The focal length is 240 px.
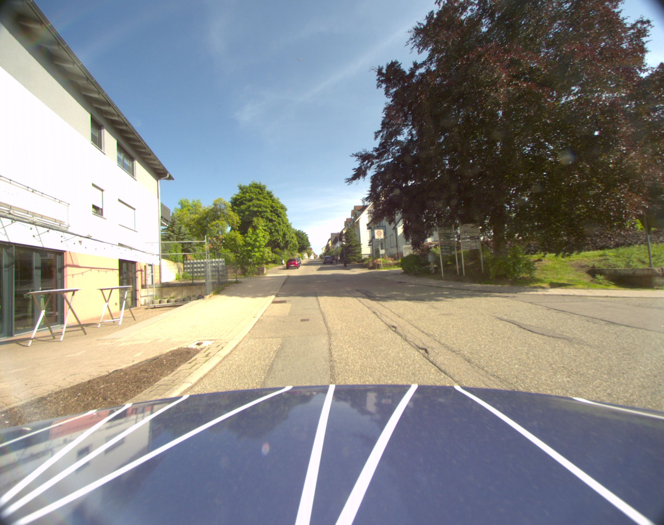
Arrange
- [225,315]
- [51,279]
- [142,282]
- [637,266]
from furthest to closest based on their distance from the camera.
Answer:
[142,282] → [637,266] → [51,279] → [225,315]

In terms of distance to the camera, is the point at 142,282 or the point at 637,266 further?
the point at 142,282

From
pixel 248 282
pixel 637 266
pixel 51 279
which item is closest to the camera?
pixel 51 279

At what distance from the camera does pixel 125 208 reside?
1243cm

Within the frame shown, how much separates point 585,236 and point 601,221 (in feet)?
2.16

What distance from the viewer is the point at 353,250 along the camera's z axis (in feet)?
139

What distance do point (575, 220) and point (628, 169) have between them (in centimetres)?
199

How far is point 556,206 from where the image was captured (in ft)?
31.4

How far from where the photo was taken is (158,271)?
16006mm

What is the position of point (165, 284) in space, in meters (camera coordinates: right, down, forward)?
(-10.70, 1.42, 15.67)

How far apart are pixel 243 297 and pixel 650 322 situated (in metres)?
12.1

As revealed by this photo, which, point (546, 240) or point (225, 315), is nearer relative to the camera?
point (225, 315)

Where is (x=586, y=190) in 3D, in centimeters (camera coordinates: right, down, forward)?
(803, -227, 769)

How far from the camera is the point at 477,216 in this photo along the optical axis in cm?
1131

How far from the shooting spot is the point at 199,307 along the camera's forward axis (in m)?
8.66

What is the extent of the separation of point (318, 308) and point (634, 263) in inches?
556

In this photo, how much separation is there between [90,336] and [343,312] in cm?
681

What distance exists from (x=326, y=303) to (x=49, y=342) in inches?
296

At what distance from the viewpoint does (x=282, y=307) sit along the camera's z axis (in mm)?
8447

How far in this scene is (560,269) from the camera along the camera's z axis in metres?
11.5

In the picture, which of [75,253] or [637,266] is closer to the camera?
[75,253]

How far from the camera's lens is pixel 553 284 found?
10.1m

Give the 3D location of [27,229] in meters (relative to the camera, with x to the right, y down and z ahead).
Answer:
(-7.24, -0.78, 5.82)
